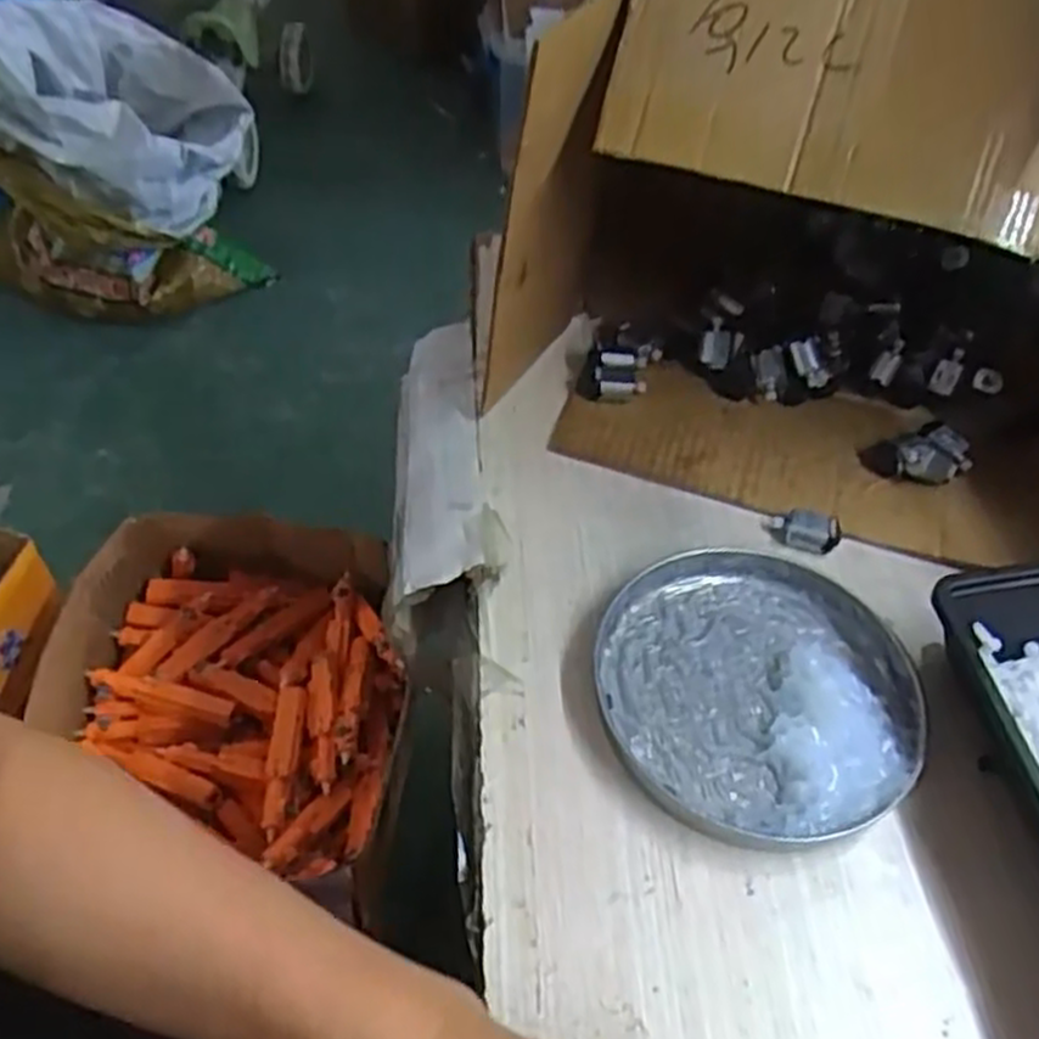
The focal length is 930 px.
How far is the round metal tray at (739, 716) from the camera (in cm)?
42.6
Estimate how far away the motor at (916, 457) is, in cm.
52.4
